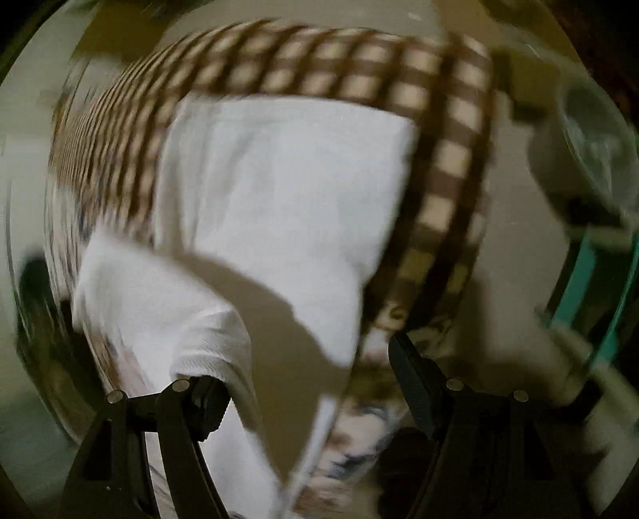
- I want to know how far point [428, 78] is from the camera.
A. 3.5in
B. 1.7in
- A
- Say the depth of point [450, 105].
A. 3.4in
B. 5.1in
- A
- Guess how far point [415, 184] is from the lens.
A. 0.9in
B. 1.9in
C. 4.0in
- C
- Let me know the depth of point [461, 86].
A. 3.3in
B. 13.0in
C. 1.6in
D. 6.5in
- A
- How far from the camera would you say point [431, 110] is?
A. 3.6in
B. 5.3in
- A
- What is the direct line distance between point [431, 110] and point [428, 78]?
- 0.8in
- Depth reading at point [478, 124]?
A. 3.3in
B. 1.9in
C. 5.8in
D. 10.2in
- A
